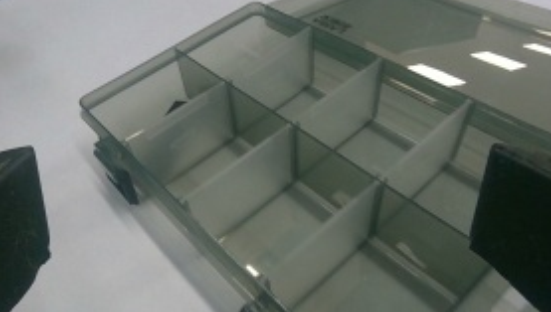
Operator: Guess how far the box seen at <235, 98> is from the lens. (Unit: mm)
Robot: 226
